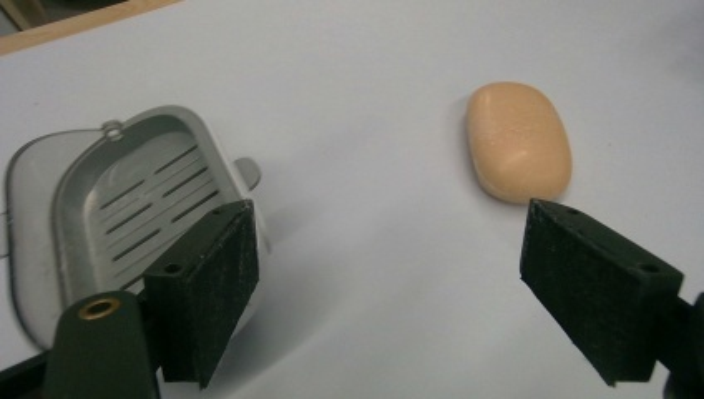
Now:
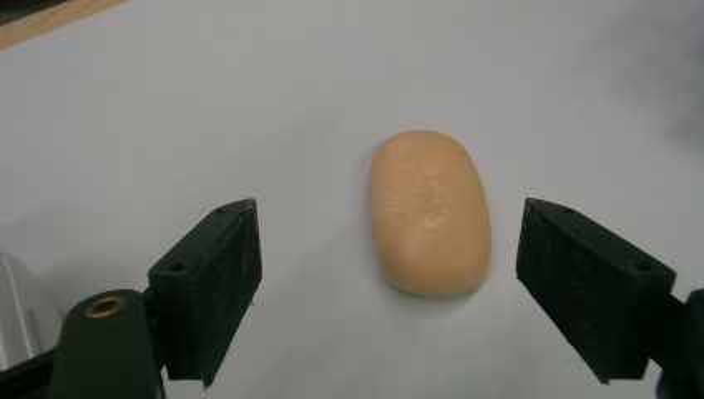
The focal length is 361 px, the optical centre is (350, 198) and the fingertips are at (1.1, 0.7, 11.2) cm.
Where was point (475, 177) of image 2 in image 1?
[556, 114]
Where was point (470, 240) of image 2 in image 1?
[556, 156]
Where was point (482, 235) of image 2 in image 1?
[565, 154]
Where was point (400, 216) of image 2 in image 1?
[499, 136]
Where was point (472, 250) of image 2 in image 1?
[558, 163]
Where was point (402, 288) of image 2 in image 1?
[498, 192]
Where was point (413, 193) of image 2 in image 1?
[508, 121]
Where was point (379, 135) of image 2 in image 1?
[472, 86]
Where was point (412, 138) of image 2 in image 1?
[502, 85]
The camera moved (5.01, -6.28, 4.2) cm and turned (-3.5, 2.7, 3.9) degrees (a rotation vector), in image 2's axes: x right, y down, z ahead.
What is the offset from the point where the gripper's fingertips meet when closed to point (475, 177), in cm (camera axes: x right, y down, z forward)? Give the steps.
In image 1: (556, 114)
Lens distortion: small
Corrected for the turn = (556, 114) rotated by (3.5, -2.7, -3.9) degrees = (531, 80)
Disparity in y = 80 − 177 = -97 px
Pixels from centre = 80 − 198 = -118 px
Depth = (focal length × move down − pixels from centre × move ahead) / disparity = (361 × (-6.28) − (-118) × 4.2) / (-97) = (-2267.08 − (-495.6)) / (-97) = -1771.48 / (-97) = 18.3 cm
Right of the camera = (x − centre x) × depth / focal length = (475 − 350) × 18.3 / 361 = 6.3 cm
Down from the camera = (y − centre y) × depth / focal length = (177 − 198) × 18.3 / 361 = -1.1 cm
Offset = (right, down, depth) − fingertips = (6.3, -1.1, 18.3) − (1.1, 0.7, 11.2) = (5.2, -1.8, 7.1) cm
Would closing now pinch that exact spot? no
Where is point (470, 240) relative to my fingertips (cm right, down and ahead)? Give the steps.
In image 1: (556, 156)
Lens distortion: small
Corrected for the turn = (556, 156) rotated by (3.5, -2.7, -3.9) degrees = (532, 122)
Disparity in y = 122 − 240 = -118 px
Pixels from centre = 122 − 198 = -76 px
Depth = (focal length × move down − pixels from centre × move ahead) / disparity = (361 × (-6.28) − (-76) × 4.2) / (-118) = (-2267.08 − (-319.2)) / (-118) = -1947.88 / (-118) = 16.5 cm
Right of the camera = (x − centre x) × depth / focal length = (470 − 350) × 16.5 / 361 = 5.5 cm
Down from the camera = (y − centre y) × depth / focal length = (240 − 198) × 16.5 / 361 = 1.9 cm
Offset = (right, down, depth) − fingertips = (5.5, 1.9, 16.5) − (1.1, 0.7, 11.2) = (4.4, 1.2, 5.3) cm
Would closing now pinch that exact spot? no
